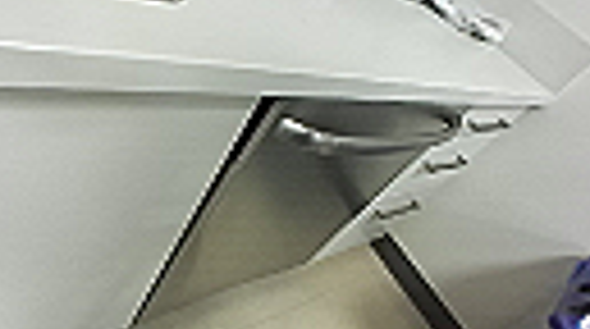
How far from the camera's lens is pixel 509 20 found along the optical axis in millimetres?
1345

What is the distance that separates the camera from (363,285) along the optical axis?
1632mm

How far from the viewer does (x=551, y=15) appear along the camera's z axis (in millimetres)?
1274

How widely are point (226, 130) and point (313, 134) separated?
130 mm

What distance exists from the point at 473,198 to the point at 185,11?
1.29 meters

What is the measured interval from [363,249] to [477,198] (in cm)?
51.8

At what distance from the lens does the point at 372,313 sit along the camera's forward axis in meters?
1.56

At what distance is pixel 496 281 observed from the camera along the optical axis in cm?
147.5

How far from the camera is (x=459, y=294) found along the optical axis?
1.56 m

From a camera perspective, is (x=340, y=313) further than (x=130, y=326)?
Yes

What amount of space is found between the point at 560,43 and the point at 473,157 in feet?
1.38

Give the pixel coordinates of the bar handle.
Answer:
(354, 139)

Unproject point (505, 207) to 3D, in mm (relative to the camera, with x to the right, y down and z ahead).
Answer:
(707, 147, 1423)

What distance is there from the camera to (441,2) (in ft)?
3.91

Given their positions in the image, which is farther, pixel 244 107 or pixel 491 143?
pixel 491 143

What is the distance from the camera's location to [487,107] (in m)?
1.06

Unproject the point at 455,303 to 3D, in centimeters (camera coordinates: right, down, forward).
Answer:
(60.6, 53.0, 158.3)

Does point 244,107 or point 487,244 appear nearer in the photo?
point 244,107
